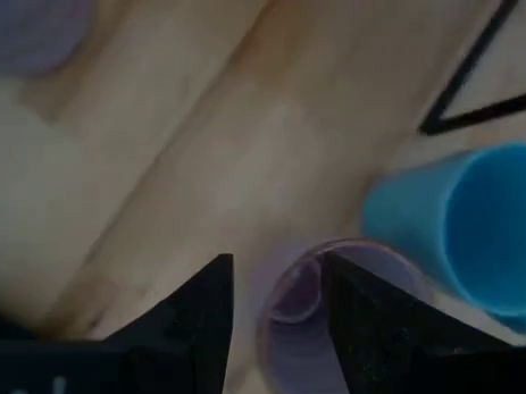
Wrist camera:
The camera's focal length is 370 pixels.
Depth estimate for the lilac mug at [14, 38], please.
A. 9.3 cm
B. 17.5 cm
B.
Measure the sideways offset of the lilac mug at [14, 38] from the jaws.
A. 12.3 cm right
B. 12.3 cm left
B.
The lilac mug at [14, 38] - up or down from the gripper's centerline in the wrist image?
A. up
B. down
A.
